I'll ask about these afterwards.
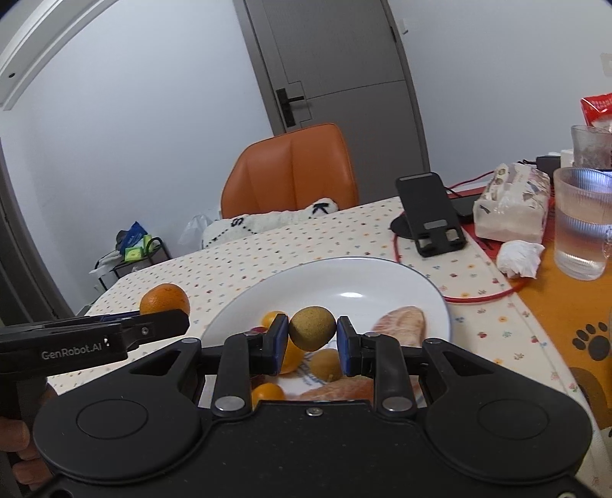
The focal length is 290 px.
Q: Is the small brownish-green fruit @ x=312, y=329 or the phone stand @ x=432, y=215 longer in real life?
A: The phone stand.
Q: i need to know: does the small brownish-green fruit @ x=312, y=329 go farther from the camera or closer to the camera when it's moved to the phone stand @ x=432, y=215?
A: Farther.
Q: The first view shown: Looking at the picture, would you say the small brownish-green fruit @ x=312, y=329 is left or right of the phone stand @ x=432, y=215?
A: Left.
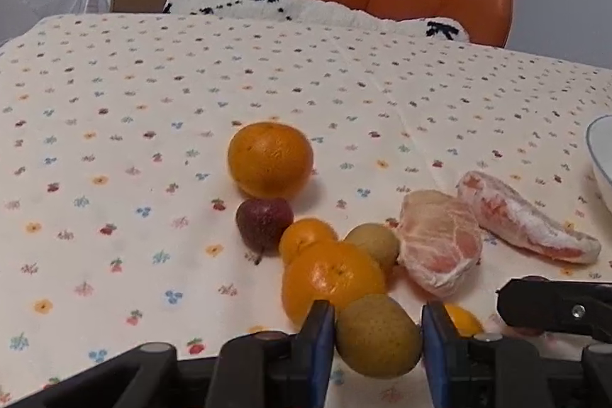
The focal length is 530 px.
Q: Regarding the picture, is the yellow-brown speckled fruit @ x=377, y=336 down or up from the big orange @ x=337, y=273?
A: Down.
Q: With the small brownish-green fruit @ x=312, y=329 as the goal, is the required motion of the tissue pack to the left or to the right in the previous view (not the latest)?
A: Left.
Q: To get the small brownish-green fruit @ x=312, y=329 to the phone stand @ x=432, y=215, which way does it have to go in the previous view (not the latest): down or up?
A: Up.
